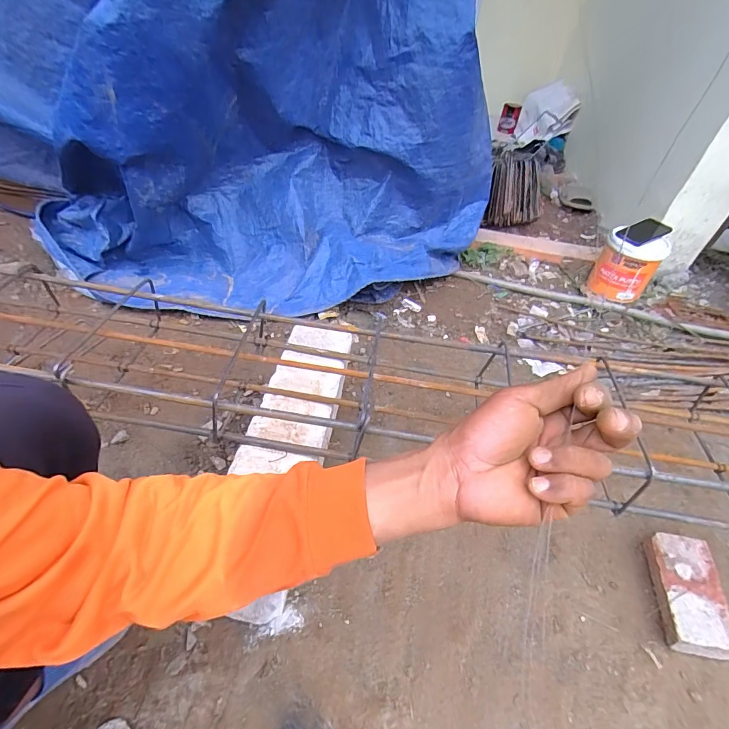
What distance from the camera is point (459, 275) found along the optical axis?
3.882ft

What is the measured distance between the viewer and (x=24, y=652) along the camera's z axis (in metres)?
0.25

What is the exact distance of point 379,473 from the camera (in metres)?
0.28

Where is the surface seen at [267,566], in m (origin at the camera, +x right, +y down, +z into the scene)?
(-0.063, 0.131, 0.258)

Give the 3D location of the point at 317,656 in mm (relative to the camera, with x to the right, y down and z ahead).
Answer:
(-60, 374, 511)

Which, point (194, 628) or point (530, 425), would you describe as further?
point (194, 628)

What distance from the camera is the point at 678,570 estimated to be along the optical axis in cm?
60.2

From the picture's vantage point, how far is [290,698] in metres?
0.48

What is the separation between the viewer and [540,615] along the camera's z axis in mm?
576

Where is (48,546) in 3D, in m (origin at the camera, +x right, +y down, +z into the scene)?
(-0.172, 0.099, 0.217)

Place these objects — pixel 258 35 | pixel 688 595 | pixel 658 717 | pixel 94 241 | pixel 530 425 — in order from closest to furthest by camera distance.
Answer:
pixel 530 425 → pixel 658 717 → pixel 688 595 → pixel 258 35 → pixel 94 241

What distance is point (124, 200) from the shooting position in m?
0.93

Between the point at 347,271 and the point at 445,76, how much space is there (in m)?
0.47

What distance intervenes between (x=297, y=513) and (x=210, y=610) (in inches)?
3.45

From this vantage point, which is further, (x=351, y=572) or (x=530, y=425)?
(x=351, y=572)

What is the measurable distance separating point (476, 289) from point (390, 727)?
98.9 centimetres

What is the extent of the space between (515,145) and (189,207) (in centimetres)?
165.1

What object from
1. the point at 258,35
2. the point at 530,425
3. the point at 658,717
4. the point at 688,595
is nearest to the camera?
the point at 530,425

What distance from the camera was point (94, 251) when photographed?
967 millimetres

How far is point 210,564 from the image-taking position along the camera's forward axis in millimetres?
257

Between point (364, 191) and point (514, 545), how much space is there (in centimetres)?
88.4

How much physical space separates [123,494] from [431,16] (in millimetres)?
1025

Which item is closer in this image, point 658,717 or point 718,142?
point 658,717
